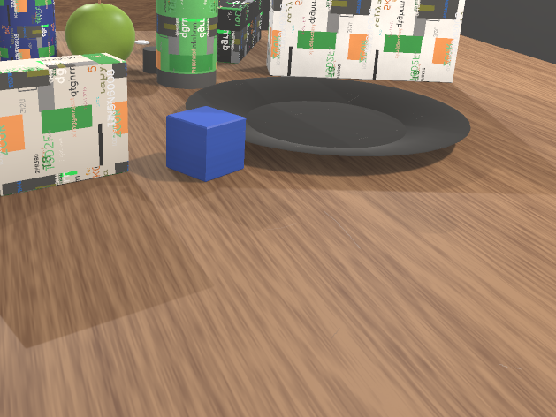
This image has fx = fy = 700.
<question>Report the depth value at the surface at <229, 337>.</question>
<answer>30.3 centimetres.</answer>
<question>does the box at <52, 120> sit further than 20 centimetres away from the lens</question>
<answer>Yes.</answer>
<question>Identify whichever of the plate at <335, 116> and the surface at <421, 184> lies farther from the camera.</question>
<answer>The plate at <335, 116>.</answer>
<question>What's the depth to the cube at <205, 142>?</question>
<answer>45.5 centimetres.</answer>
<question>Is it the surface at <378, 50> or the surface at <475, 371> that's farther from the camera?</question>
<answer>The surface at <378, 50>.</answer>
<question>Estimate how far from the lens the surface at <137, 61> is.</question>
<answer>79.1 centimetres.</answer>
